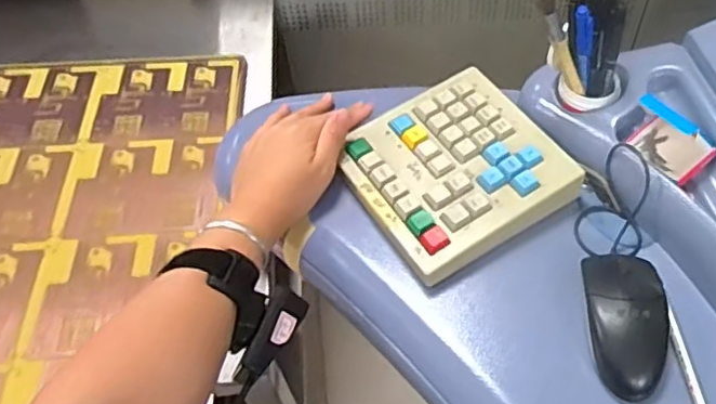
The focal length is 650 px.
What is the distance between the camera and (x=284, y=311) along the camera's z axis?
1.645 feet

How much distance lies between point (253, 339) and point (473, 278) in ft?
0.547

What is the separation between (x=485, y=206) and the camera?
1.639ft

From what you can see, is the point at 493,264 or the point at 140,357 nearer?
the point at 140,357

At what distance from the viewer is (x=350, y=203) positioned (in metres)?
0.543

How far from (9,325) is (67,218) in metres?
0.115

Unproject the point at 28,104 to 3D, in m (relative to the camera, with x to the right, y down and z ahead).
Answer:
(-0.343, -0.105, 0.782)

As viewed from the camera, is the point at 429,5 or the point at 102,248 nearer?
the point at 102,248

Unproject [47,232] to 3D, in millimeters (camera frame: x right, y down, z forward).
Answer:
(-283, 29, 680)

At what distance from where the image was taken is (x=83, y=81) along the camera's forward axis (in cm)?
80.1

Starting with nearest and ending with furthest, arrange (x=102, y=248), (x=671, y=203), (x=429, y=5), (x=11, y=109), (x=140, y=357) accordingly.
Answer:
(x=140, y=357)
(x=671, y=203)
(x=102, y=248)
(x=11, y=109)
(x=429, y=5)

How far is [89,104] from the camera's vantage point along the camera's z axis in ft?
2.548

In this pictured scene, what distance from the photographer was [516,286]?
501 millimetres

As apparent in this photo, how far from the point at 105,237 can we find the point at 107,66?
24.3 centimetres

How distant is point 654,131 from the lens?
1.667 ft

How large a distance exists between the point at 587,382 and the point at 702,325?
9.8 centimetres

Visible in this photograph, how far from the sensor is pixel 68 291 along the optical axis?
2.093 feet

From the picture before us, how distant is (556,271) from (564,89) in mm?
165

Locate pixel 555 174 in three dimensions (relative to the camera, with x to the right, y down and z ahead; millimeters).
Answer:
(160, -22, 505)

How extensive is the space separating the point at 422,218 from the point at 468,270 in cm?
5.5

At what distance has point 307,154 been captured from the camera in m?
0.529

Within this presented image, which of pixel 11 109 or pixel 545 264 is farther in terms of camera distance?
pixel 11 109

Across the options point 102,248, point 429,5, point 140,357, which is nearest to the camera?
point 140,357
